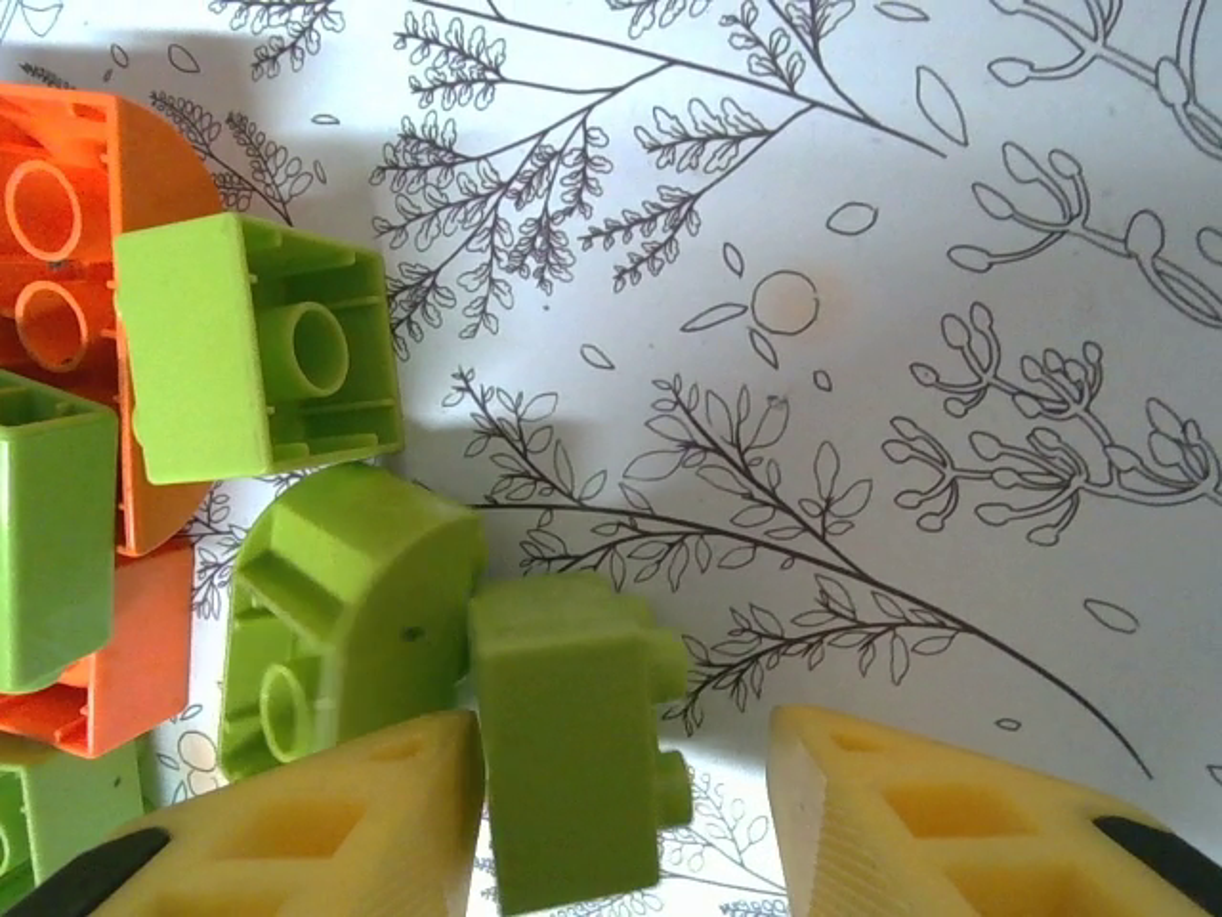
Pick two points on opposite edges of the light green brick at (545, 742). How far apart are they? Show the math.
Physical span: about 1.9 cm
Opposite edges: (483, 750), (657, 729)
Apparent span = sqrt((657 - 483)^2 + (750 - 729)^2) = 175 px
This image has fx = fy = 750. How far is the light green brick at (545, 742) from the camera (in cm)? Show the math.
Distance from the camera = focal length * physical span / apparent span = 750 * 1.9 / 175 = 8.1 cm
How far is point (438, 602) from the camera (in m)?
0.100
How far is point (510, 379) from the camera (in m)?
0.114
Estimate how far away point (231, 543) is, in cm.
13.0
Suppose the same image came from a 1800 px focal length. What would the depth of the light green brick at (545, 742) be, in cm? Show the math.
Distance from the camera = focal length * physical span / apparent span = 1800 * 1.9 / 175 = 19.5 cm
